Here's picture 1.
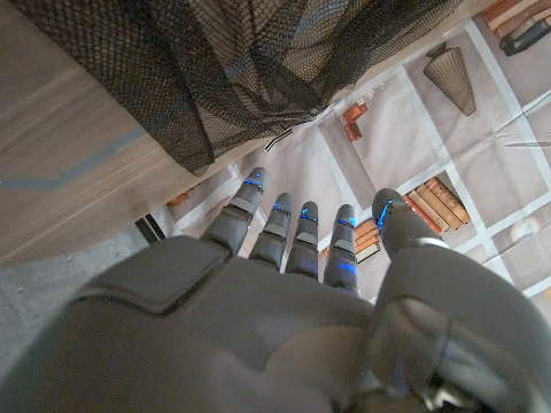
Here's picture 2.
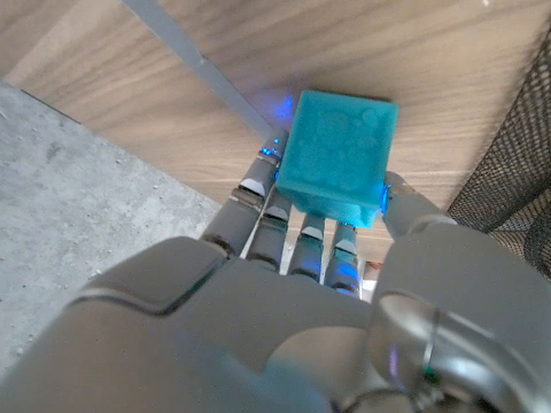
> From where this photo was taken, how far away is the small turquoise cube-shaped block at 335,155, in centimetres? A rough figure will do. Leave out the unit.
12
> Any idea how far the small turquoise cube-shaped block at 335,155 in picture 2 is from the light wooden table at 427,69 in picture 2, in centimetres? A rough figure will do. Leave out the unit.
6
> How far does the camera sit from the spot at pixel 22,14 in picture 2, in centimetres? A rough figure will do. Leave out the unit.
18
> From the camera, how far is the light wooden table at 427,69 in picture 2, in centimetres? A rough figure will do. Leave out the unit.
11
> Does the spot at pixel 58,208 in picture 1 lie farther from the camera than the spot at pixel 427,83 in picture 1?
no
